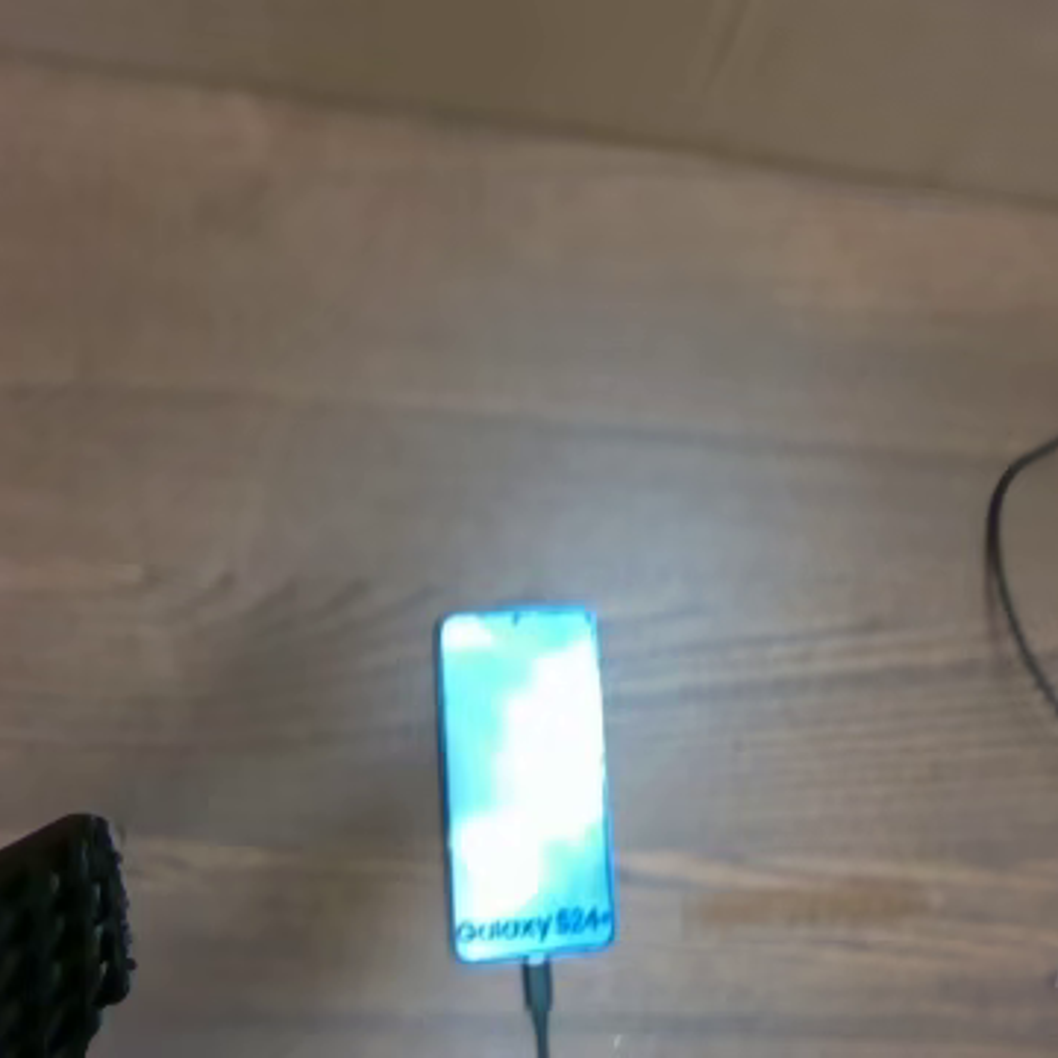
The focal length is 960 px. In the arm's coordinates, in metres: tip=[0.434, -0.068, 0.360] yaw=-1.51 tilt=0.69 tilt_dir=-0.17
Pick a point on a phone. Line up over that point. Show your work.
Phone: at (521, 692)
Where the gripper would land: (439, 762)
Error right in the image: about 0.037 m
Error up in the image: about 0.033 m
Image right, in the arm's axes = (cos(yaw), sin(yaw)) = (cos(-1.51), sin(-1.51)) = (0.061, -0.998)
Image up, in the arm's axes = (-sin(yaw), cos(yaw)) = (0.998, 0.061)
Move = error right * image right + error up * image up = 0.037 * (0.061, -0.998) + 0.033 * (0.998, 0.061) = (0.035, -0.035) m
Target = tip + move = (0.434, -0.068) + (0.035, -0.035) = (0.469, -0.103) m
Length of the move = sqrt(0.035^2 + (-0.035)^2) = 0.049 m
Already lined up (within 0.02 m)? 0.049 >= 0.02, so no
